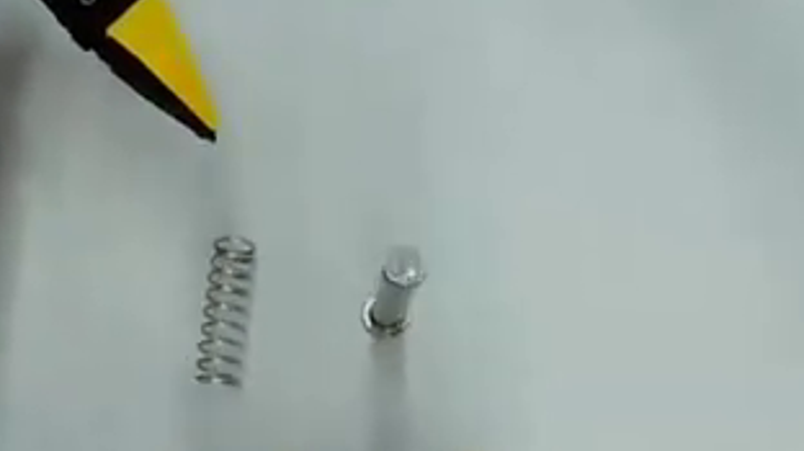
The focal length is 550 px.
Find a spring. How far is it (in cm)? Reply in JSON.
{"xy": [228, 302], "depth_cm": 19.4}
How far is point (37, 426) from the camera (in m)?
0.170
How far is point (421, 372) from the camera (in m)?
0.189
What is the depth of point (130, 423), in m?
0.174
